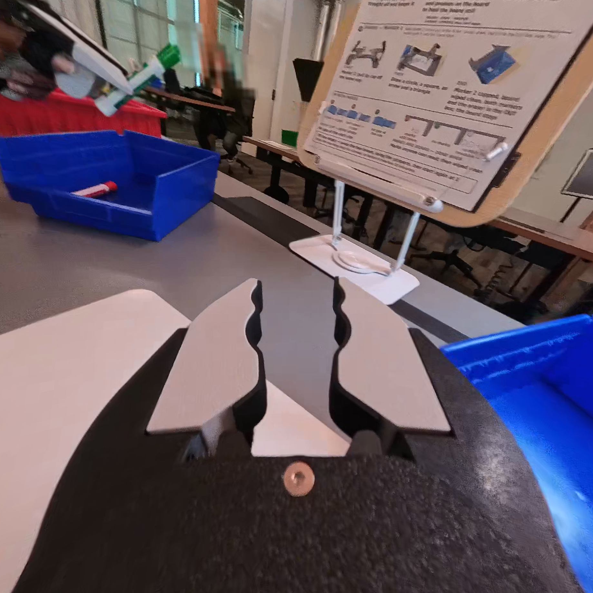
Find the distance between the grey table at [124, 266] and the camera. [m]
=> 0.348 meters.
I need to know if the stand at [441, 99] is closer than 0.6 meters to the camera. (yes/no)
=> Yes.
Tell me the distance from the viewpoint to the white whiteboard at [74, 356]. [m]
=> The white whiteboard at [74, 356] sits about 0.228 meters away.
Which one is more distant from the lens: pixel [334, 115] or pixel [249, 374]?
=> Pixel [334, 115], by depth.
